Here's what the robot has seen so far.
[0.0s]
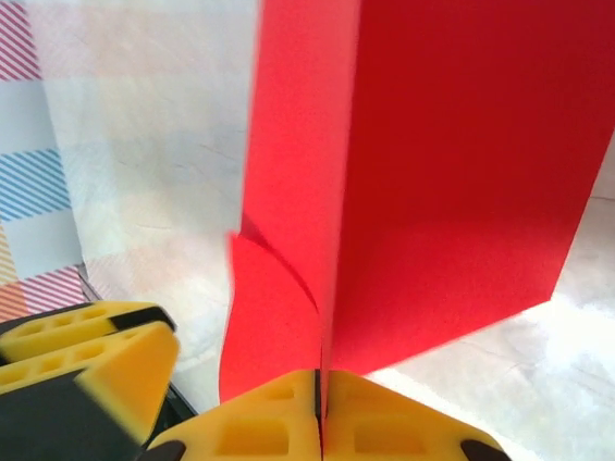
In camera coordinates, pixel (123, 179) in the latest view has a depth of 37 centimeters.
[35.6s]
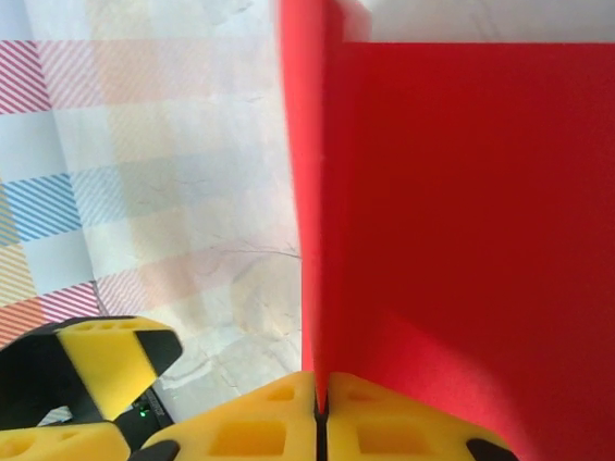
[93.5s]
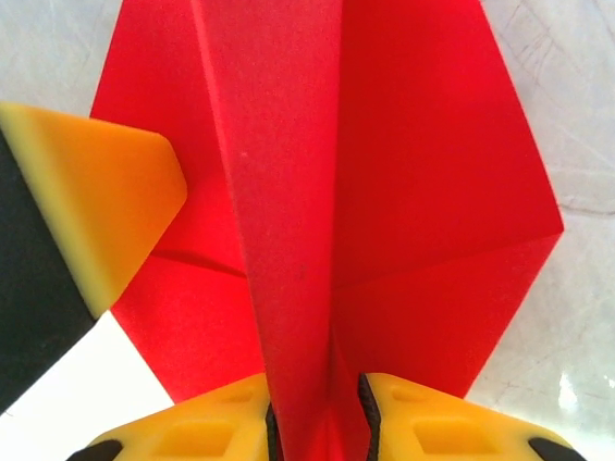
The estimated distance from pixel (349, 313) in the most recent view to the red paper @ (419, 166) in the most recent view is 4 centimeters.
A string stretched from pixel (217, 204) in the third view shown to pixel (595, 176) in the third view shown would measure 8 centimeters.
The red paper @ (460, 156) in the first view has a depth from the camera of 12 centimeters.
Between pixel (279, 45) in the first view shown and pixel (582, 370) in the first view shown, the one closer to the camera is pixel (582, 370) in the first view shown.
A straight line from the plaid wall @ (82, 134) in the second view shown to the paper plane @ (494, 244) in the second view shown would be 44 centimeters long.
